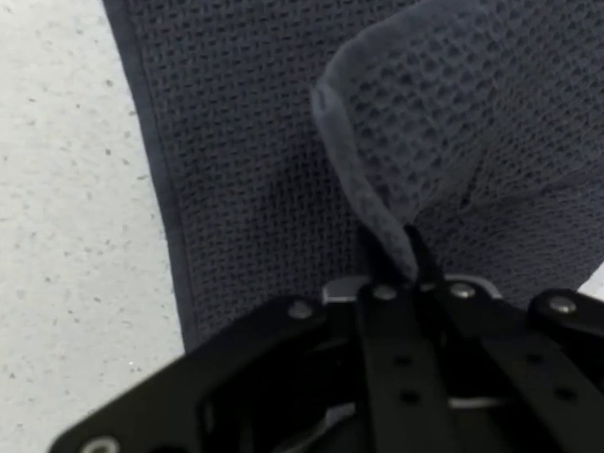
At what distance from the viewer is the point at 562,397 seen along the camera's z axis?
92 mm

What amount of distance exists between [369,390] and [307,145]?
0.513 feet

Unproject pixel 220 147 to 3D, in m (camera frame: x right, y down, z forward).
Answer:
(-0.032, -0.031, 0.232)

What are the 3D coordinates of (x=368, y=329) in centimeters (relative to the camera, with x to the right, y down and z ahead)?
(1.2, 1.8, 10.9)

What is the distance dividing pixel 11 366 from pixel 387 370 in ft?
0.723

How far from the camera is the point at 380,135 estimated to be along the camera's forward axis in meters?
0.156

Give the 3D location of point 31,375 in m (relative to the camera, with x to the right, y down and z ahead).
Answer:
(-0.119, 0.065, 0.265)

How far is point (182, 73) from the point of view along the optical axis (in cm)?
21.9

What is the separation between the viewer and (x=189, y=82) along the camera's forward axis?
0.220 meters

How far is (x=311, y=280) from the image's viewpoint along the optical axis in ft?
0.863

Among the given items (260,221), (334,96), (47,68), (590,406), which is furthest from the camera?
(260,221)

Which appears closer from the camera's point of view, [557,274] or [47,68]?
[47,68]

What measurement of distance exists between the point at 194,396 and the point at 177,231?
15.4 centimetres

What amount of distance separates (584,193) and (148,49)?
171 mm

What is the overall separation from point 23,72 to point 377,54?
13.4 centimetres

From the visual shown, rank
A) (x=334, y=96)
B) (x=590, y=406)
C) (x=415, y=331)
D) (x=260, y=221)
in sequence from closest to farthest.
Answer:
(x=590, y=406)
(x=415, y=331)
(x=334, y=96)
(x=260, y=221)

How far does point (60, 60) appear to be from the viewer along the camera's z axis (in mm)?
213

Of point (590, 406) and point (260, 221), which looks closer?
point (590, 406)

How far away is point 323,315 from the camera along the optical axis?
119mm

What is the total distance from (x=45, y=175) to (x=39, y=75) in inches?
1.51

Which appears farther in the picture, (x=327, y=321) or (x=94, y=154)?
(x=94, y=154)

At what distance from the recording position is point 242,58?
0.220 m

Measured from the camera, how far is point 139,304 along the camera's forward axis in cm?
25.9
